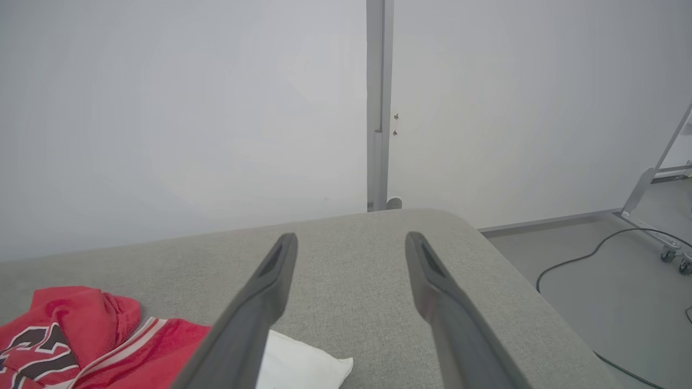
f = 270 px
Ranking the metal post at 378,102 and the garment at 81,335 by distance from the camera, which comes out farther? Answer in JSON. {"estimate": "metal post"}
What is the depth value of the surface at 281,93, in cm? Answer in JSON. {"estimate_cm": 50.1}
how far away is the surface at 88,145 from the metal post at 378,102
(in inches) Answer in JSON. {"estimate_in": 22.3}
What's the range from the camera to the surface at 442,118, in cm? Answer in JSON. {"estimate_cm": 61.2}
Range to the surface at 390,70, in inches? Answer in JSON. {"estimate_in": 21.2}
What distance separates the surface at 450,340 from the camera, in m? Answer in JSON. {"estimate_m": 0.066}
